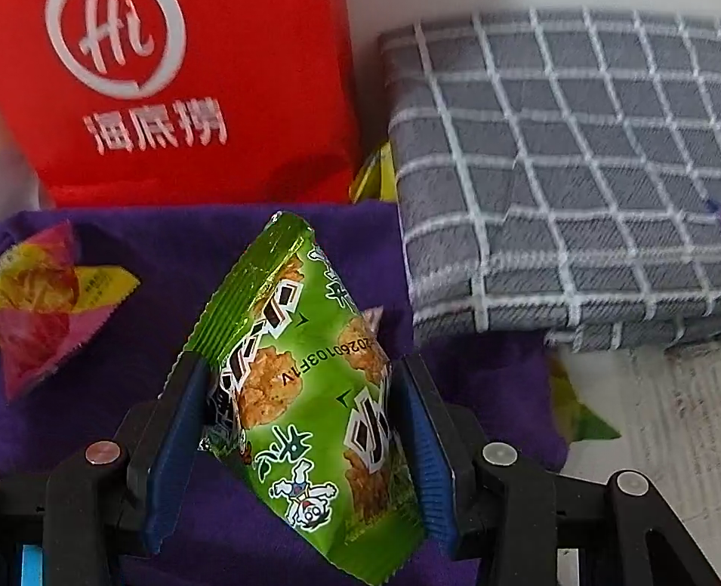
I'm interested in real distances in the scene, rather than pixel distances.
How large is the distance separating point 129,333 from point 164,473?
203mm

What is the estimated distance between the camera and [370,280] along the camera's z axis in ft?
0.83

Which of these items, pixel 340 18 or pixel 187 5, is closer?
pixel 187 5

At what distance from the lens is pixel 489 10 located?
0.929 feet

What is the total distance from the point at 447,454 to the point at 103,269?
23.3 centimetres

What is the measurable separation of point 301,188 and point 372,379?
0.19 metres

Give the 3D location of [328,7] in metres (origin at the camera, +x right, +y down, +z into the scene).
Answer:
(-0.012, -0.133, 0.189)

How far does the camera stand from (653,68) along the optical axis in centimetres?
25.8

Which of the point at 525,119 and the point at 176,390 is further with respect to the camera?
the point at 525,119

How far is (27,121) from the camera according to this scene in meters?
0.23

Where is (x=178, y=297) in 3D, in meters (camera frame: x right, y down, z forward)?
(-0.108, 0.004, 0.264)

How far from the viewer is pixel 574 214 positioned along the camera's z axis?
0.22 m

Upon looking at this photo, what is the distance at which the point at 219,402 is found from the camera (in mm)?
104

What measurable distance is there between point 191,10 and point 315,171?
11.7cm

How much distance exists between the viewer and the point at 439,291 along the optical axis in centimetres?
20.3

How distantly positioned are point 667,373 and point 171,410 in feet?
0.81

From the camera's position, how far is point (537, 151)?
24.1 cm

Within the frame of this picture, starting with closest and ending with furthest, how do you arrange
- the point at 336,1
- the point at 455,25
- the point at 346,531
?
the point at 346,531
the point at 336,1
the point at 455,25

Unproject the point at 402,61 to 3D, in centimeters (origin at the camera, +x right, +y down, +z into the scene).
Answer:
(3.1, -15.2, 28.2)

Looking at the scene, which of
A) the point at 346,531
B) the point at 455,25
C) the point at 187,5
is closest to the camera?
the point at 346,531

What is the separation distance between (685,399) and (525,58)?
235mm

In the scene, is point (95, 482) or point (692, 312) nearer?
point (95, 482)

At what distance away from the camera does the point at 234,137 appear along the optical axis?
24.2 cm
